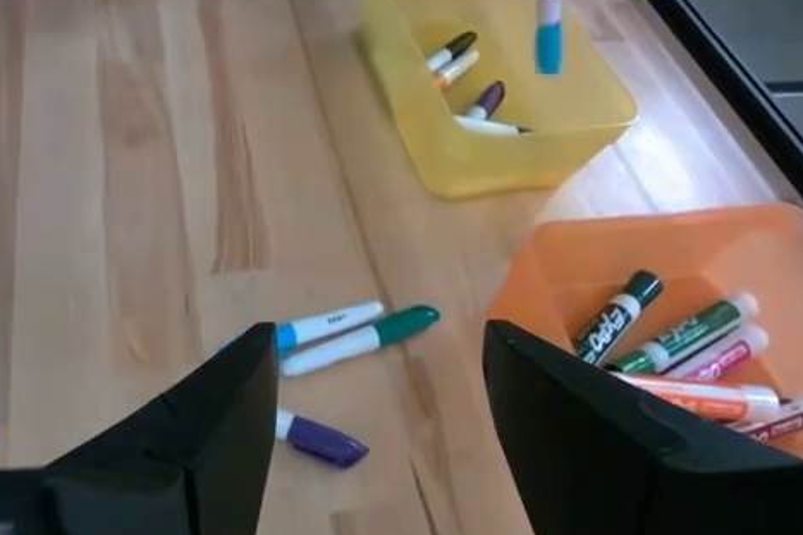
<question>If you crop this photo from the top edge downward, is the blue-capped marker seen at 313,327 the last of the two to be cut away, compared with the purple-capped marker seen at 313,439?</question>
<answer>no</answer>
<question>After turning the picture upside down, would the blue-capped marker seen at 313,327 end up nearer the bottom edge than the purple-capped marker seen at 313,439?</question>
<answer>yes</answer>
